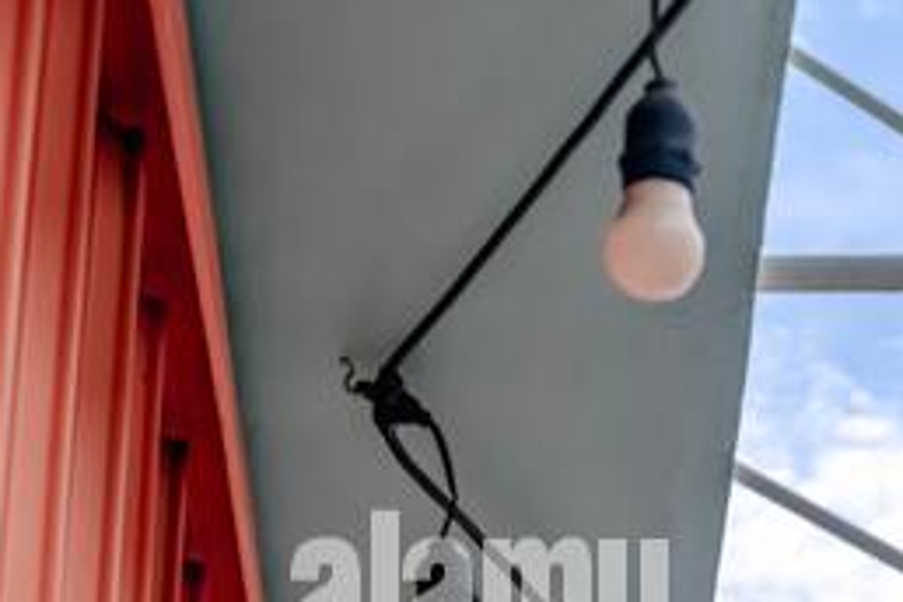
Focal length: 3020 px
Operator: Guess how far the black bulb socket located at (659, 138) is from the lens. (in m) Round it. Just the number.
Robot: 1.6
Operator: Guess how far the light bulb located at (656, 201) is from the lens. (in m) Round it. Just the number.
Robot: 1.5
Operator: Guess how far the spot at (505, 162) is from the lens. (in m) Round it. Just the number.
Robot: 2.0
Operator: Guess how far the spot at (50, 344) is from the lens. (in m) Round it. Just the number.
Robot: 1.7
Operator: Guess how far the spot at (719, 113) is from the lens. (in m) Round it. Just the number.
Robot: 1.9
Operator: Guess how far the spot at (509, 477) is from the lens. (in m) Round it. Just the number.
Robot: 2.2
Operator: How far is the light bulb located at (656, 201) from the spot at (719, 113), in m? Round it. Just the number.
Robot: 0.4
